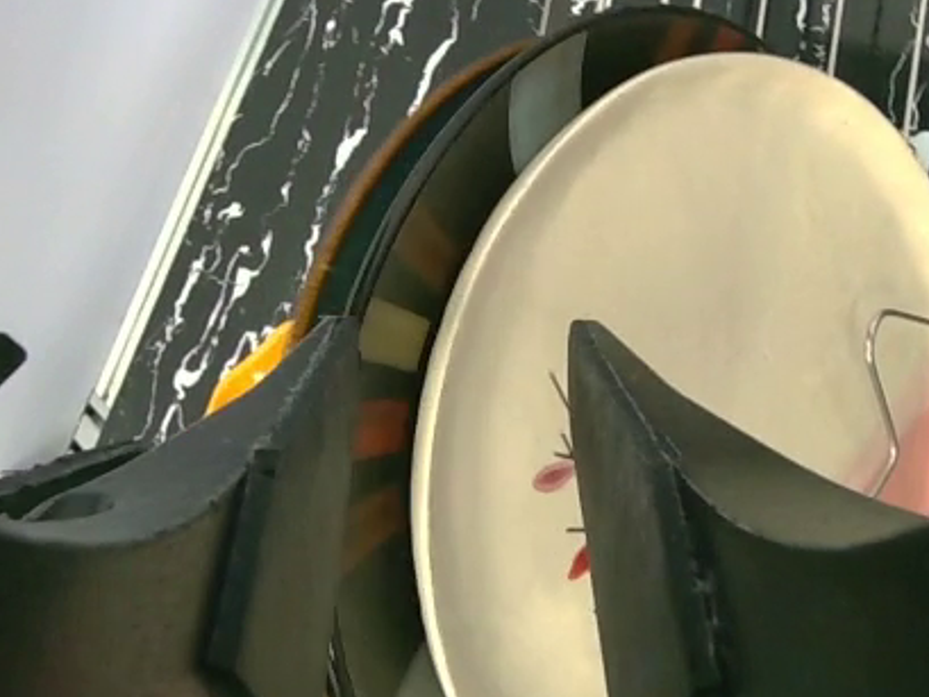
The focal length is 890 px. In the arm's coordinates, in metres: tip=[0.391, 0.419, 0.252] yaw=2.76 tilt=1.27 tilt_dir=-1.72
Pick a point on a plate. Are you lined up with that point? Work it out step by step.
Plate: at (732, 210)
Going straight down, the gripper lands at: (844, 435)
Offset right in the picture ≈ 0.019 m (as if seen from straight overhead; perspective puts the point's pixel left of the landing spot)
Offset up in the picture ≈ 0.042 m
Picture right, in the arm's axes = (cos(yaw), sin(yaw)) = (cos(2.76), sin(2.76)) = (-0.928, 0.372)
Picture up, in the arm's axes = (-sin(yaw), cos(yaw)) = (-0.372, -0.928)
Move = offset right × picture right + offset up × picture up = 0.019 × (-0.928, 0.372) + 0.042 × (-0.372, -0.928) = (-0.033, -0.032) m
Goal = tip + move = (0.391, 0.419) + (-0.033, -0.032) = (0.358, 0.387) m
Distance to move = √((-0.033)² + (-0.032)²) = 0.046 m
Lined up (within 0.02 m)? 0.046 ≥ 0.02, so no
